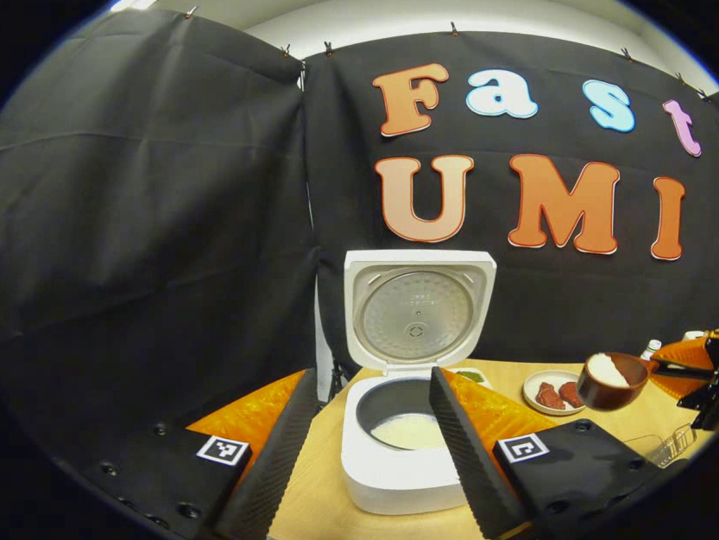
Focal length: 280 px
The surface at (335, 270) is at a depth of 43.3 in.
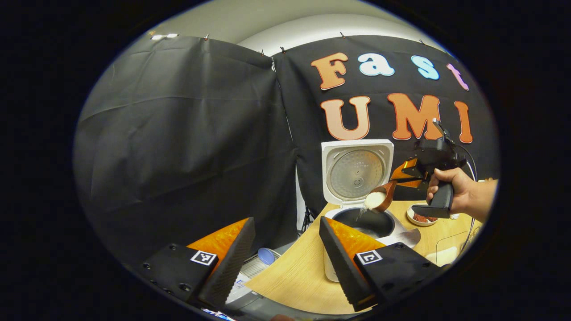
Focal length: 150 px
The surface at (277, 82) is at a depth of 40.2 in.
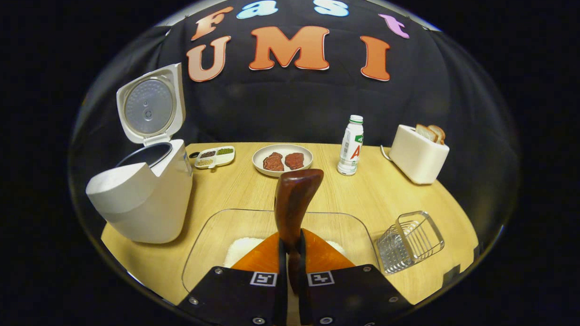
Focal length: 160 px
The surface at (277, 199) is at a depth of 3.6 in.
